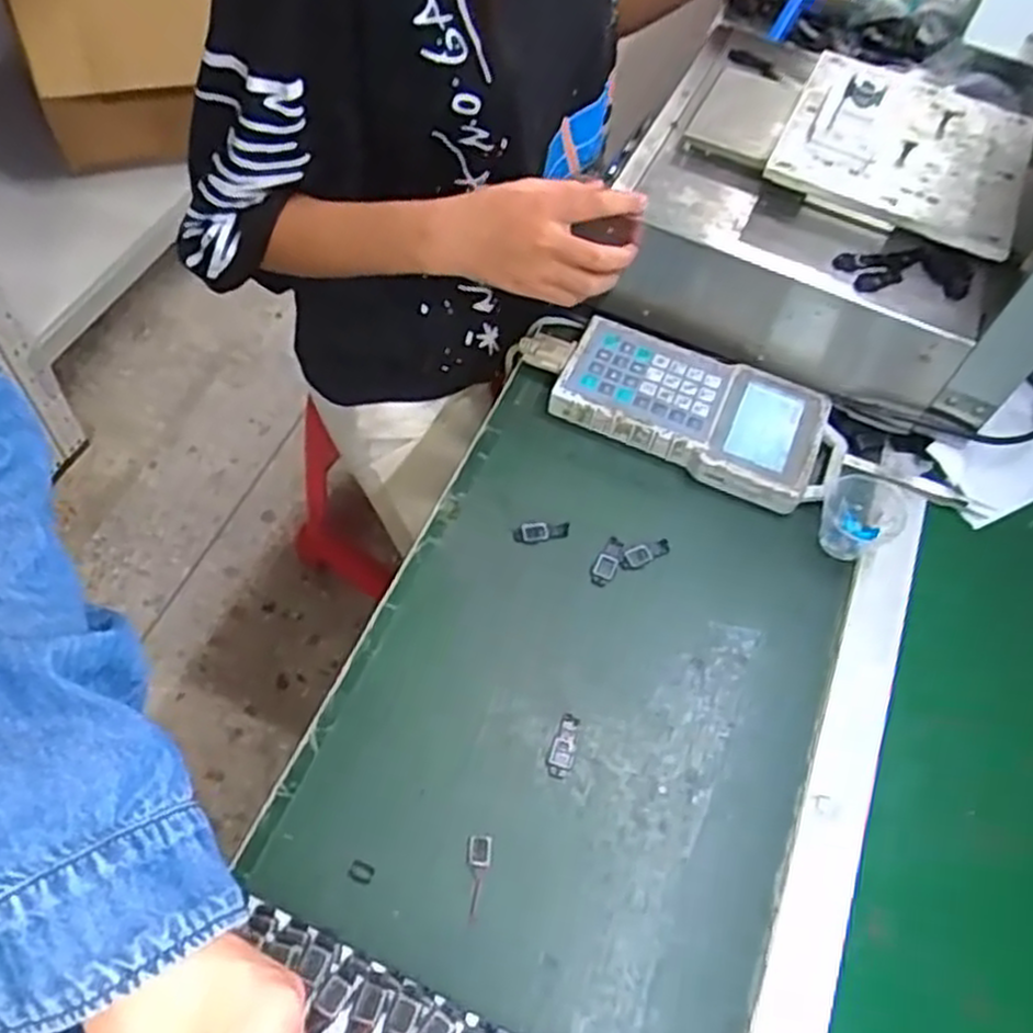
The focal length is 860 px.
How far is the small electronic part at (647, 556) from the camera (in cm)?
62.7
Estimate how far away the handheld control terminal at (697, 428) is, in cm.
68.2
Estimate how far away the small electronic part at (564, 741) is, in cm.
54.8
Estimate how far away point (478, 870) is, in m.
0.499
